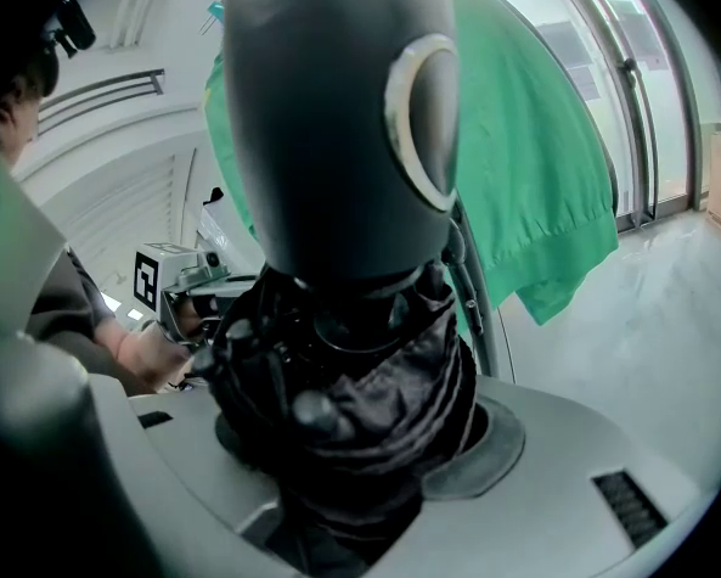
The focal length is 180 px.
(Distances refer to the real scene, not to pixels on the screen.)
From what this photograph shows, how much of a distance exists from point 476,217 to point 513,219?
57mm

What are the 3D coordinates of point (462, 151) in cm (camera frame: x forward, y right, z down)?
(15.7, 11.4, -15.4)

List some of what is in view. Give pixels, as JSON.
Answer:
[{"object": "handle", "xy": [638, 91]}]

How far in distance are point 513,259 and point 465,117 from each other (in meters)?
0.197

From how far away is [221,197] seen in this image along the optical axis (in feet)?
3.931

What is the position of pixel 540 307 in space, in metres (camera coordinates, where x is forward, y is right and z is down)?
(0.262, 0.342, 0.040)

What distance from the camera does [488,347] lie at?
0.167m

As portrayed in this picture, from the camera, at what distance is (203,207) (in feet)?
3.707

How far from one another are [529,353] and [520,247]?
0.988 meters

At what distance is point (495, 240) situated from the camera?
20.4 cm

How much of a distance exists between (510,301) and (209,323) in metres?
1.491

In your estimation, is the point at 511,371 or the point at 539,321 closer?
the point at 539,321

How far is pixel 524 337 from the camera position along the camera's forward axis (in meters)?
0.835

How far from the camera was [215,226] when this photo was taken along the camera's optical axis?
4.023 ft

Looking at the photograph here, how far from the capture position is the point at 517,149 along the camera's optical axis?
13.8cm

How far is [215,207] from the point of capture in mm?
1171

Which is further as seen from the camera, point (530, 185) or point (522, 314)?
point (522, 314)

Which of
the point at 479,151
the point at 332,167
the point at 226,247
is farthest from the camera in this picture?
the point at 226,247
